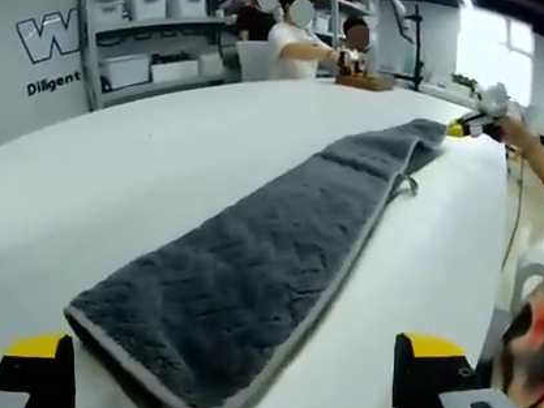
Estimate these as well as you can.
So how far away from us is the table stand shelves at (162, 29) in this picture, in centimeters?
226.9 cm
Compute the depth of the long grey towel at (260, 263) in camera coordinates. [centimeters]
18.7 cm
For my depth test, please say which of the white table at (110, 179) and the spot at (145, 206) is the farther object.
the white table at (110, 179)
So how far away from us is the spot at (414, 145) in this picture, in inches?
16.5 in
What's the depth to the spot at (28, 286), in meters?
0.163 m
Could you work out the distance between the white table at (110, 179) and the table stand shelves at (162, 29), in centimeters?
275.3 cm
